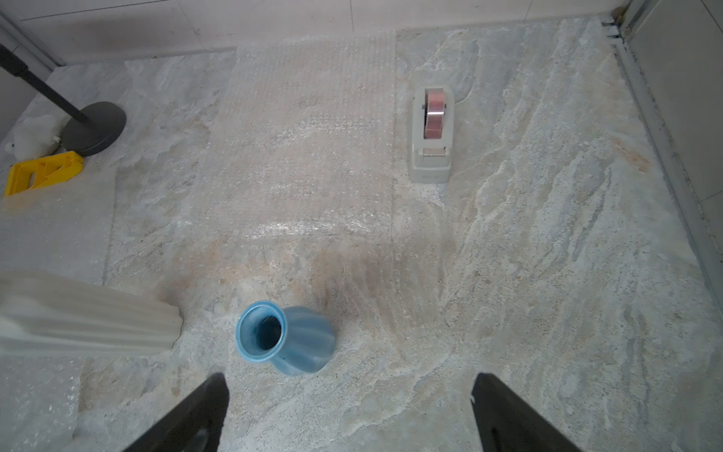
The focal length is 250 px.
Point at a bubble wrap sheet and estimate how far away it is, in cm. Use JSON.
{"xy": [297, 164], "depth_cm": 38.8}
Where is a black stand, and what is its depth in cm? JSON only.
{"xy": [94, 127], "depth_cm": 46.8}
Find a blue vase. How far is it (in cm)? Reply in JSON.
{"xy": [287, 336], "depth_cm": 18.8}
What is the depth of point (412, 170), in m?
0.338
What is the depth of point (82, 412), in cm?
29.4
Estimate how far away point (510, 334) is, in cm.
26.4
